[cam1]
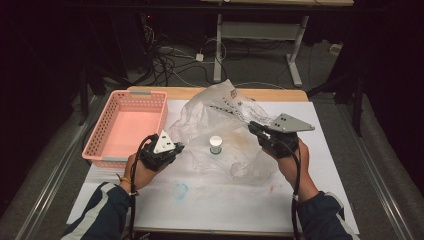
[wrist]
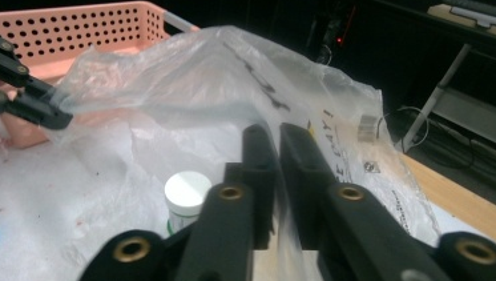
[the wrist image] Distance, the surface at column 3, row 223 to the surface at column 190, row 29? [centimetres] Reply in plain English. Straight-line distance, the surface at column 3, row 223 to the surface at column 190, row 29: 34.9 cm.
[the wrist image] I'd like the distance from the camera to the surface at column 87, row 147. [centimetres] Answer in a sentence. The image puts the surface at column 87, row 147 at a depth of 34.3 cm.
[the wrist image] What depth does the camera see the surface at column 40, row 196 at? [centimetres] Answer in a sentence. In camera coordinates, the surface at column 40, row 196 has a depth of 28.3 cm.
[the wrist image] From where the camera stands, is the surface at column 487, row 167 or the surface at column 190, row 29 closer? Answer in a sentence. Weighing the surface at column 487, row 167 against the surface at column 190, row 29 for camera distance, the nearer is the surface at column 190, row 29.
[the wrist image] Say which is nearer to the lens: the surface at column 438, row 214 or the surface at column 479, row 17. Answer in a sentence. Comparing how far the surface at column 438, row 214 and the surface at column 479, row 17 are from the camera, the nearer is the surface at column 438, row 214.
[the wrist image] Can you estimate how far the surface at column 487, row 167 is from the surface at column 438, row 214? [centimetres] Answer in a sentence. Taking depth into account, the surface at column 438, row 214 and the surface at column 487, row 167 are 163.2 cm apart.
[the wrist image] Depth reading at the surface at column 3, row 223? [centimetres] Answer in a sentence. The distance from the camera to the surface at column 3, row 223 comes out to 25.7 cm.
